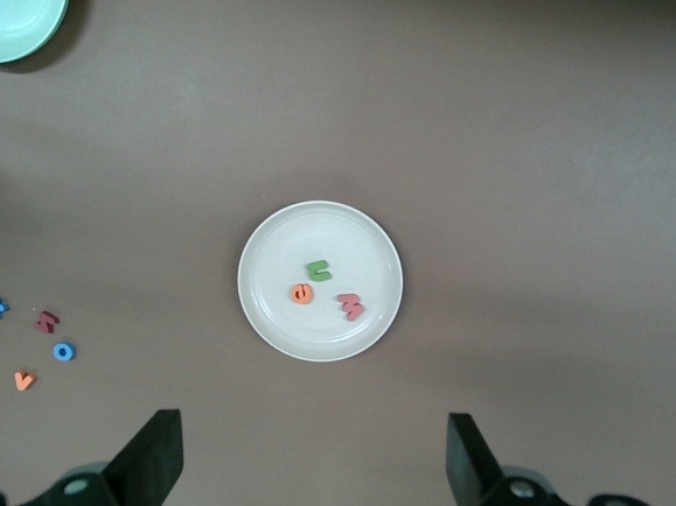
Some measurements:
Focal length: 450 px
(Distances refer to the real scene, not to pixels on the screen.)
**Question:** For the log: distance between the point at (x=199, y=21) and the point at (x=70, y=135)?
**Answer:** 21.2 centimetres.

**Question:** How far do you reckon the point at (x=603, y=465) is from the point at (x=46, y=287)?
**Answer:** 76.7 centimetres.

**Question:** How far away does the point at (x=46, y=287) sit from the point where this was shot?
**Answer:** 59.4 centimetres.

**Question:** Taking depth into account, what's the distance between the point at (x=367, y=440) and the point at (x=406, y=297)?
**Answer:** 20.1 centimetres.

**Question:** The point at (x=199, y=21): less than 90 centimetres from camera?
**Answer:** Yep.

